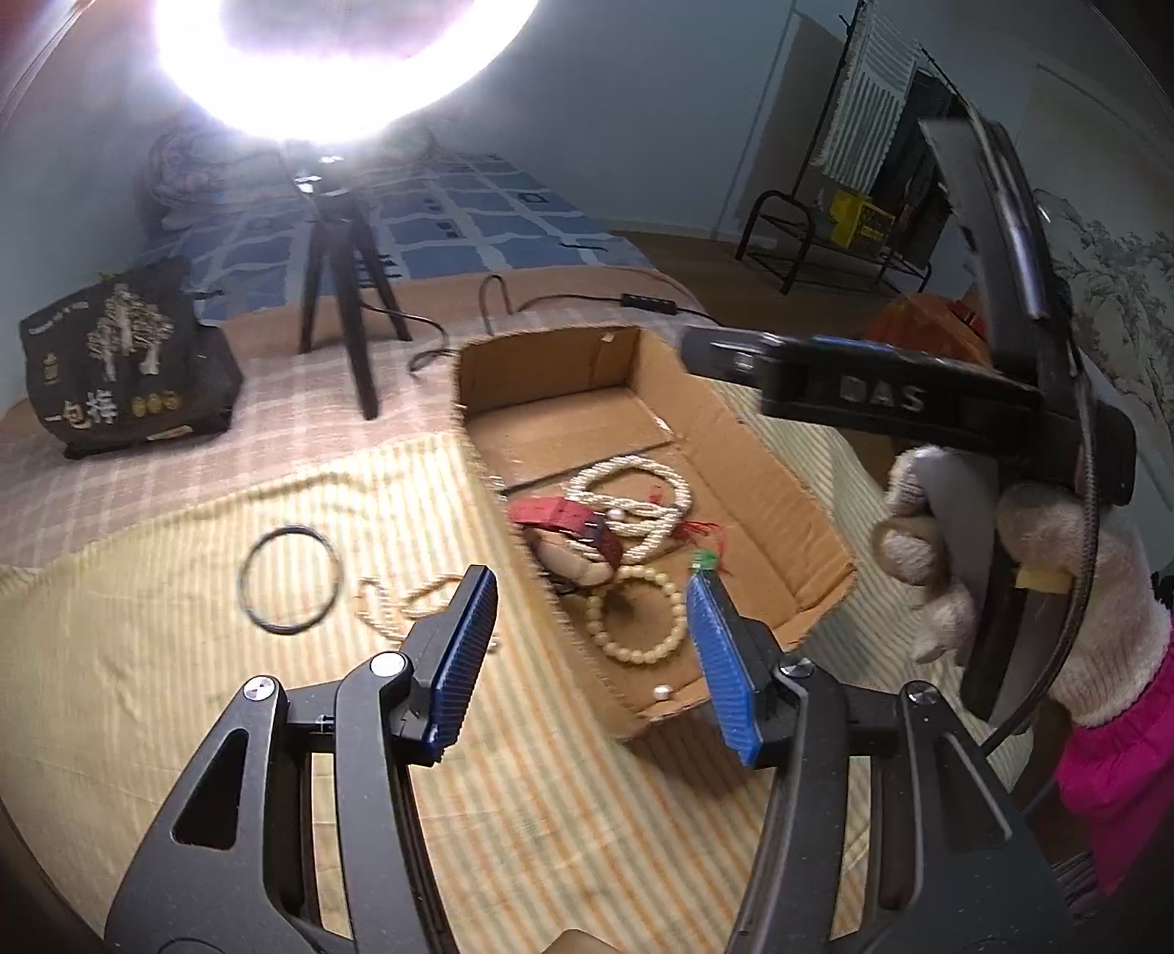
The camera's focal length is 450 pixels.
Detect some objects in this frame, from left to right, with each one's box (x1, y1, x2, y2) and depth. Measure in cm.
- black tripod: [299, 189, 412, 420], 26.0 cm
- white pearl necklace: [354, 573, 500, 652], 22.5 cm
- cardboard box: [456, 327, 854, 738], 35.6 cm
- red strap watch: [508, 497, 624, 569], 22.3 cm
- white pearl necklace: [565, 455, 692, 564], 30.1 cm
- white pearl necklace: [586, 566, 688, 665], 23.1 cm

